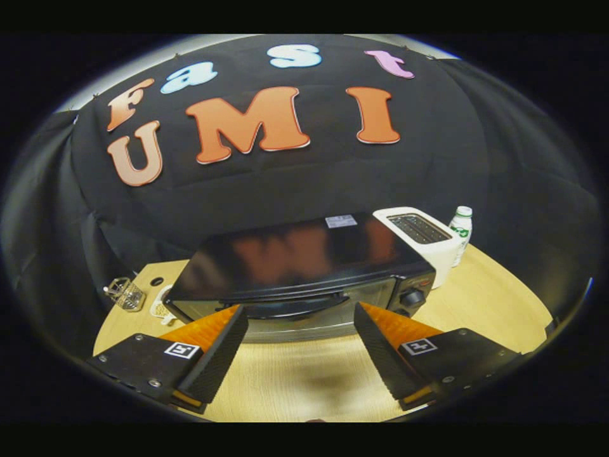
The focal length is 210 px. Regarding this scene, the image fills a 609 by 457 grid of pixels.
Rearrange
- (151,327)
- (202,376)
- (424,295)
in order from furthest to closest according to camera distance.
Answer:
(151,327)
(424,295)
(202,376)

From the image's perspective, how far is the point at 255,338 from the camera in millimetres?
331

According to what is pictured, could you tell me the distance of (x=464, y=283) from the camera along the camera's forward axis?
0.417 meters

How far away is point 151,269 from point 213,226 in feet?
1.291

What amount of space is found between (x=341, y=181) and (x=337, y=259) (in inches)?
20.68

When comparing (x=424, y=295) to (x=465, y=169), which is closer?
(x=424, y=295)

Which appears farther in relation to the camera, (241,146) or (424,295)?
(241,146)

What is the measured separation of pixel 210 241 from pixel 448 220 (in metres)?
1.028

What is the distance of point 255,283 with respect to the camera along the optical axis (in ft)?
0.851

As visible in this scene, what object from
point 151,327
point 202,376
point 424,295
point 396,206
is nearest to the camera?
point 202,376

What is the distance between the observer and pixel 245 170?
2.268 feet

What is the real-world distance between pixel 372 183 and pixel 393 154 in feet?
0.526

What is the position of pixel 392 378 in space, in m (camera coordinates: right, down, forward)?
(0.042, 0.079, 0.064)

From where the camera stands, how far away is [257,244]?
364 millimetres

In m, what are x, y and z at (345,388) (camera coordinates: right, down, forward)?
(0.070, 0.300, 0.235)

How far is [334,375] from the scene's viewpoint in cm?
26.6

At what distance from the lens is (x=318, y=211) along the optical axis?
2.606 ft

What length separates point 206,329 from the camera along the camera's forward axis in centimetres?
10.0

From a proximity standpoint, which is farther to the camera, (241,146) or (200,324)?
(241,146)

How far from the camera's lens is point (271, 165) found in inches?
27.23

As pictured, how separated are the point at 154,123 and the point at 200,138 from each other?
238 mm

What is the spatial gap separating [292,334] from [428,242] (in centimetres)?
32.6

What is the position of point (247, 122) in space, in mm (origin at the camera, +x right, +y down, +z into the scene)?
(-190, -412, 598)
